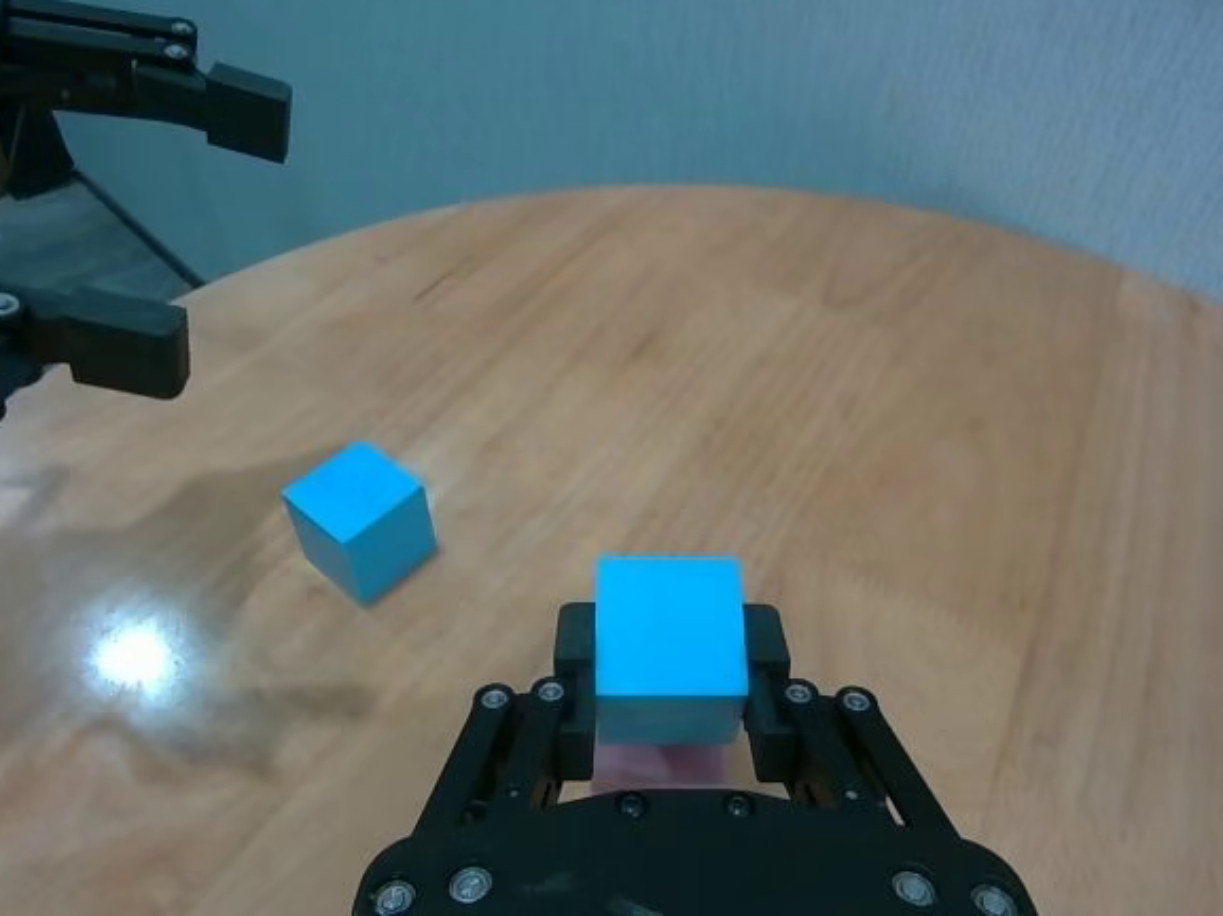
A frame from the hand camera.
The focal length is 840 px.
<question>With the gripper opened to 6 centimeters, will the block at (361, 507) fit between the fingers?</question>
<answer>Yes</answer>
